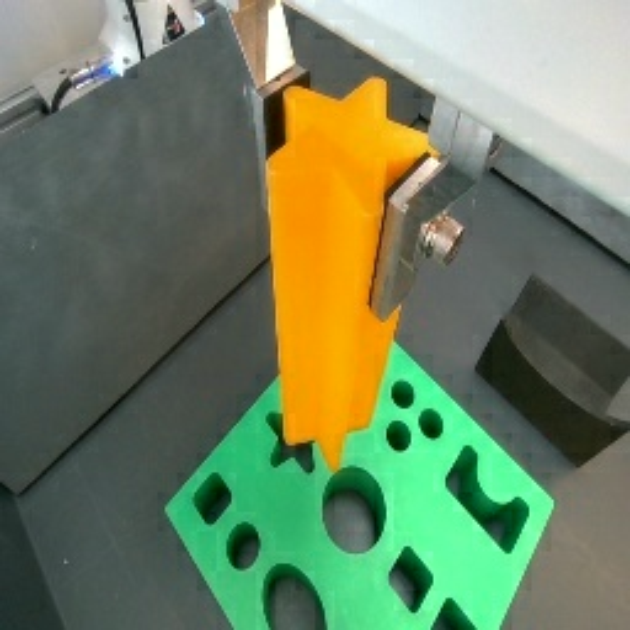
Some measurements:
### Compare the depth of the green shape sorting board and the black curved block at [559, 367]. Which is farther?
Looks like the black curved block.

